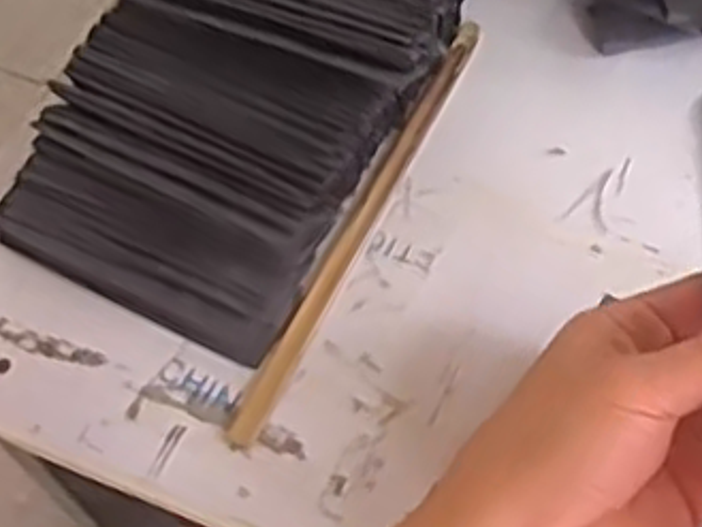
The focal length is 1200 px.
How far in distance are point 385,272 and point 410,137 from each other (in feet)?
0.271

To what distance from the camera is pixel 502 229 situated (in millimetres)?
631

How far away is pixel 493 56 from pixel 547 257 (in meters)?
0.132

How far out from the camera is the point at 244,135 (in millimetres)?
609

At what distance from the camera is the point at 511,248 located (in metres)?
0.625

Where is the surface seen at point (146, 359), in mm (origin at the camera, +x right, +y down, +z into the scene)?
(-97, 46, 608)

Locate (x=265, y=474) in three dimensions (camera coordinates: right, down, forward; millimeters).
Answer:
(-38, 98, 577)

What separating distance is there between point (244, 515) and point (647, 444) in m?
0.263

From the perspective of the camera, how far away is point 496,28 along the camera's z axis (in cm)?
68.9

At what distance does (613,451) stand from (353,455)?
0.245 m

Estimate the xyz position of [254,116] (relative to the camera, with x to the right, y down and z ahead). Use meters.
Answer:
(-0.047, -0.073, 0.608)

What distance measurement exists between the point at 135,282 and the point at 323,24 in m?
0.157

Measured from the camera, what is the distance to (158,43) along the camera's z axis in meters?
0.626

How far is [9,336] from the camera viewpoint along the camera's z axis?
623 mm

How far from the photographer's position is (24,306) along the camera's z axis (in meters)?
0.629

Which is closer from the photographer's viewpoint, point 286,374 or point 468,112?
point 286,374

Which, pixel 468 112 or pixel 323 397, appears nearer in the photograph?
pixel 323 397

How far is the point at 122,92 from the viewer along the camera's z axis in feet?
2.060

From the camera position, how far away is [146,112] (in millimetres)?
624

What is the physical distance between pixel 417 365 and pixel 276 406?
0.070m
